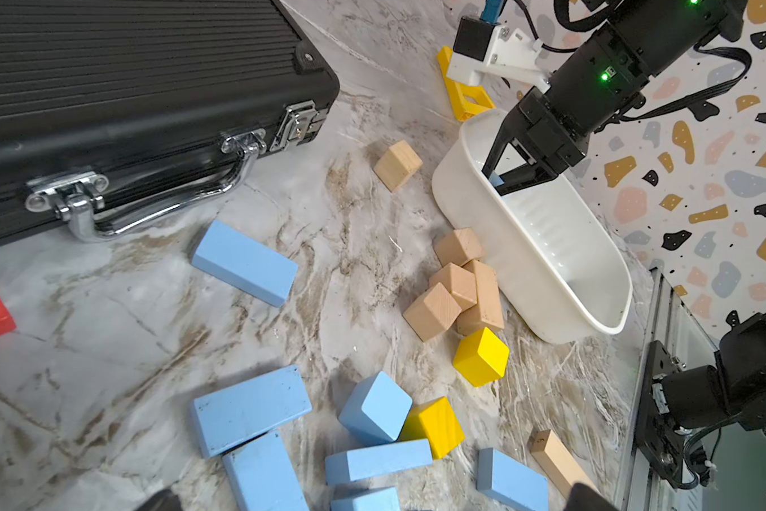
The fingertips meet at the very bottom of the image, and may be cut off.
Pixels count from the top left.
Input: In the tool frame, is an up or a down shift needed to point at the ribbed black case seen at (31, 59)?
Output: up
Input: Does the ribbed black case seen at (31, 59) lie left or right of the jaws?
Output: left
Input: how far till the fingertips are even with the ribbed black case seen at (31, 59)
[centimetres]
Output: 13.4 centimetres
